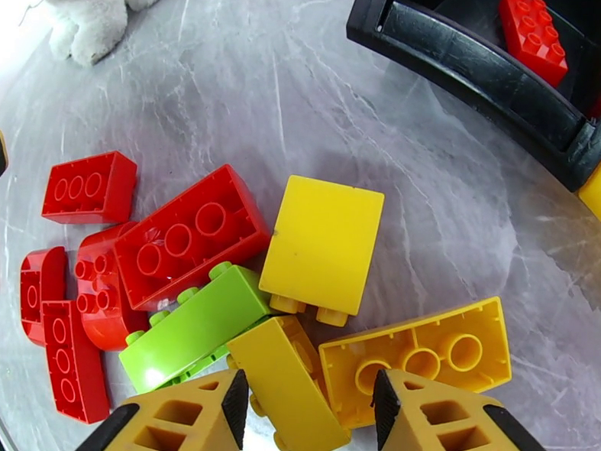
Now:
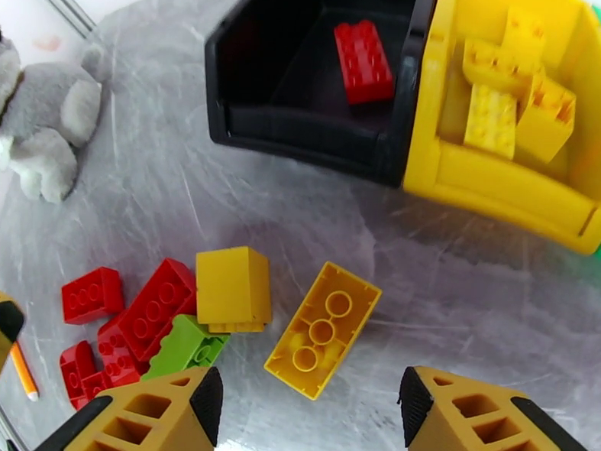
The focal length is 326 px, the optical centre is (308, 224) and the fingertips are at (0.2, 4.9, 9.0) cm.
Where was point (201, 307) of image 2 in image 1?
[272, 264]
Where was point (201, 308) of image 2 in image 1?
[272, 265]
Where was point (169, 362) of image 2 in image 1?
[183, 332]
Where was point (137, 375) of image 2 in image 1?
[124, 328]
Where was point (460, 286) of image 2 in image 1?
[576, 329]
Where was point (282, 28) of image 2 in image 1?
out of view
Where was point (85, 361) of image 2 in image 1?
[53, 278]
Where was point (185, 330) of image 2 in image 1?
[234, 293]
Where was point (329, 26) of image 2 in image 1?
out of view
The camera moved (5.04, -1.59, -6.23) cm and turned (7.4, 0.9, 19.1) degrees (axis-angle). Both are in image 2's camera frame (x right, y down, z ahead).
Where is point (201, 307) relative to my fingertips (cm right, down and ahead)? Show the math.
Match in image 1: (272, 264)
Lens distortion: too large to triangulate
Estimated depth ≈ 16.0 cm
Right of the camera ≈ -5.6 cm
Down from the camera ≈ 4.4 cm
Offset = (right, down, depth) − fingertips = (-5.6, 4.4, 16.0) − (0.2, 4.9, 9.0) = (-5.8, -0.5, 7.0) cm
Would the fingertips close on that exact spot? no
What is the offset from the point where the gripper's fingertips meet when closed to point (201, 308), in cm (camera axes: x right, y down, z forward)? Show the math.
Match in image 1: (272, 265)
Lens distortion: too large to triangulate
Estimated depth ≈ 16.0 cm
Right of the camera ≈ -5.6 cm
Down from the camera ≈ 4.4 cm
Offset = (right, down, depth) − fingertips = (-5.6, 4.4, 16.0) − (0.2, 4.9, 9.0) = (-5.8, -0.5, 7.0) cm
Would the fingertips close on that exact spot? no
